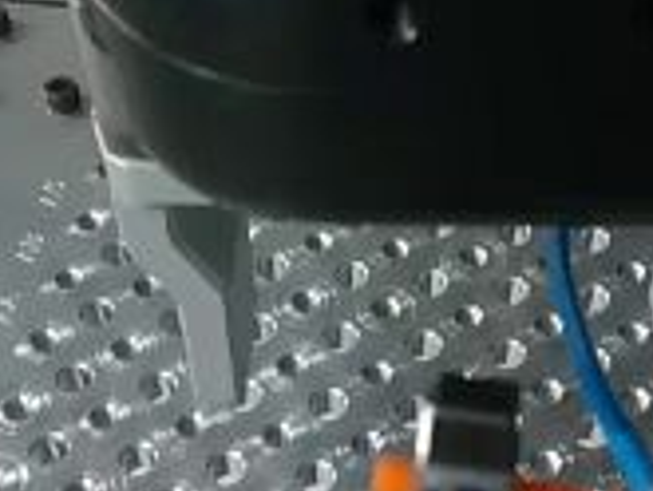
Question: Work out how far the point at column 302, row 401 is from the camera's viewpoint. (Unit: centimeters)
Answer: ~27.5 cm

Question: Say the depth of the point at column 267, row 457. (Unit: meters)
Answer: ~0.265 m

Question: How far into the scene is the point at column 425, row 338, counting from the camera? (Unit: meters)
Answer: ~0.289 m

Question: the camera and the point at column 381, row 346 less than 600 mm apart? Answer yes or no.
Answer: yes

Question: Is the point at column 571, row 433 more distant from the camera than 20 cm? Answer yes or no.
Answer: yes

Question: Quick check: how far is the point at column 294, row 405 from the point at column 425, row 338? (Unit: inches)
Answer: ~1.5 in

